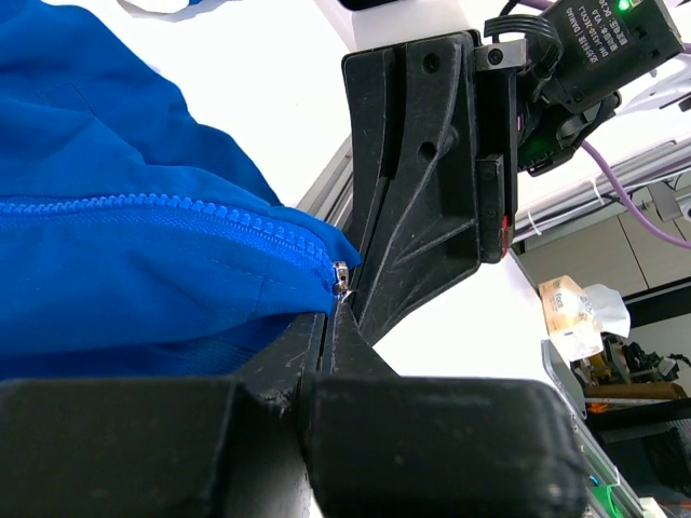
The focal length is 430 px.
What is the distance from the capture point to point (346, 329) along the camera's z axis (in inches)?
4.40

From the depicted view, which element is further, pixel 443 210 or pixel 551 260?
pixel 551 260

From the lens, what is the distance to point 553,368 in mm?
724

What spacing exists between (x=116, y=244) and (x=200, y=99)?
25.1cm

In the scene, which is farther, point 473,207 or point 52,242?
point 473,207

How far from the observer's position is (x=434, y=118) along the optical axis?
0.164m

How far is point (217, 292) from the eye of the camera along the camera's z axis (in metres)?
0.122

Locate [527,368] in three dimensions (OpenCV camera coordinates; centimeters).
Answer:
(28.5, 16.5, 66.1)

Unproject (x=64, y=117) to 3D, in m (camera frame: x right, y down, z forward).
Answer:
(-0.122, -0.063, 0.182)

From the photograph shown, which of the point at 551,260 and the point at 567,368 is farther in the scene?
the point at 551,260

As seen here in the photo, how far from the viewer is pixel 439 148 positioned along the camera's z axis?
16.4 centimetres

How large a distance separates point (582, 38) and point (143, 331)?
0.227 meters

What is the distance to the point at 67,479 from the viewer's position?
2.9cm

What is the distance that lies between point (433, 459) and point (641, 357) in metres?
5.020

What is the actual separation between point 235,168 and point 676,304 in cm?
392.3

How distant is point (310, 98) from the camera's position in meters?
0.478

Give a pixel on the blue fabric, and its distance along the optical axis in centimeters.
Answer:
[130,247], 12.5 centimeters

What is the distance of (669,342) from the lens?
12.381 feet
